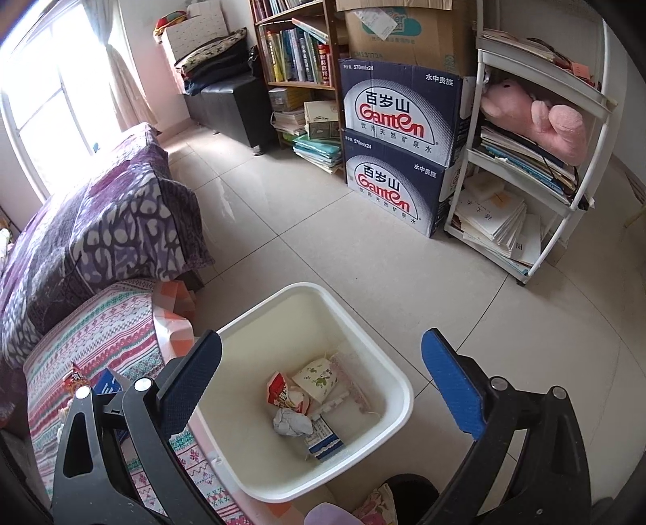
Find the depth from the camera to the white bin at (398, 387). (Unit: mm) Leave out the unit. 246
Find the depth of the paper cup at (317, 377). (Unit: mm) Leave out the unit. 455
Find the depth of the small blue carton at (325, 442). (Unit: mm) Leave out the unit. 347
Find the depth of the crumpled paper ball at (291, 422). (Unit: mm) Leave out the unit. 382
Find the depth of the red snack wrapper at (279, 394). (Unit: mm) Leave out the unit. 425
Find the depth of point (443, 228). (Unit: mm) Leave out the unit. 698
